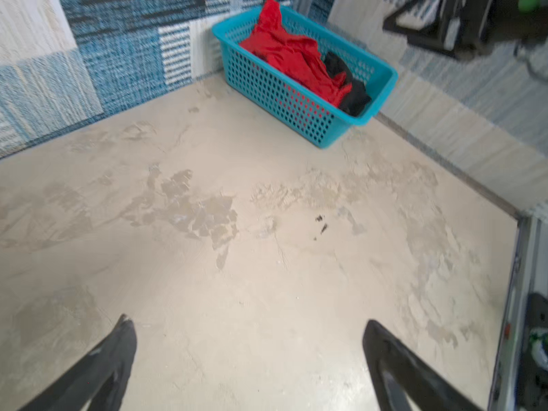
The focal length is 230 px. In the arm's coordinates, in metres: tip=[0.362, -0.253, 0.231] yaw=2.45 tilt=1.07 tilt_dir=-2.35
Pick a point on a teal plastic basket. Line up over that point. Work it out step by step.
Teal plastic basket: at (320, 122)
Going straight down, the gripper lands at: (219, 353)
Gap right in the picture ≈ 0.166 m
Gap up in the picture ≈ 0.342 m
Picture right, in the arm's axes = (cos(yaw), sin(yaw)) = (cos(2.45), sin(2.45)) = (-0.770, 0.638)
Picture up, in the arm's axes = (-sin(yaw), cos(yaw)) = (-0.638, -0.770)
Move = gap right × picture right + gap up × picture up = 0.166 × (-0.770, 0.638) + 0.342 × (-0.638, -0.770) = (-0.346, -0.157) m
Target = tip + move = (0.362, -0.253) + (-0.346, -0.157) = (0.016, -0.410) m
Length of the move = √((-0.346)² + (-0.157)²) = 0.380 m
Lined up already (within 0.02 m)? 0.380 ≥ 0.02, so no
